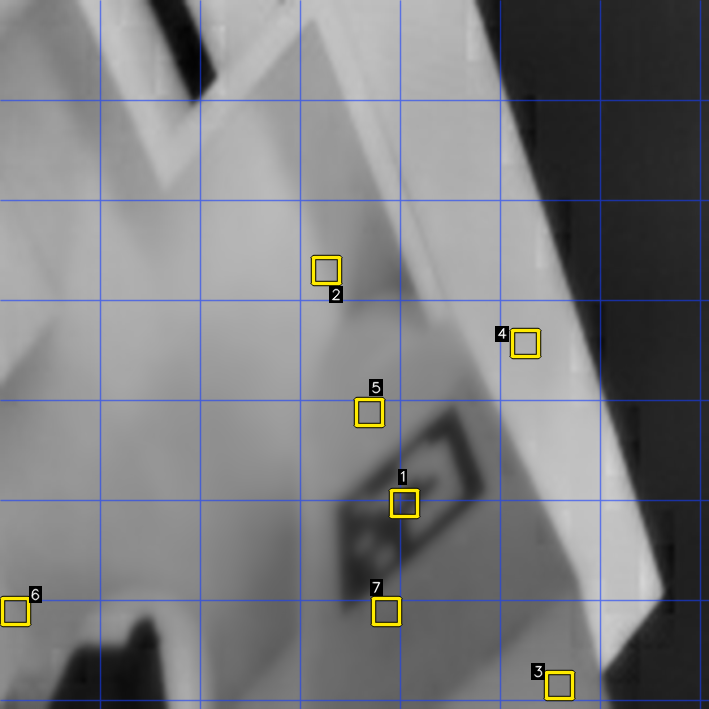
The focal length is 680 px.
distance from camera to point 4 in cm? 12.8 cm
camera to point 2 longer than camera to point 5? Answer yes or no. yes
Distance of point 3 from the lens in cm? 6.6 cm
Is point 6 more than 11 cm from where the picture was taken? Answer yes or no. yes
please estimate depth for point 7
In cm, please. 8.1 cm
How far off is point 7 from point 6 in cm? 11.2 cm
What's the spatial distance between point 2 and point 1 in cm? 6.5 cm
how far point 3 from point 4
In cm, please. 6.7 cm
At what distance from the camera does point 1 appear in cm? 9.4 cm
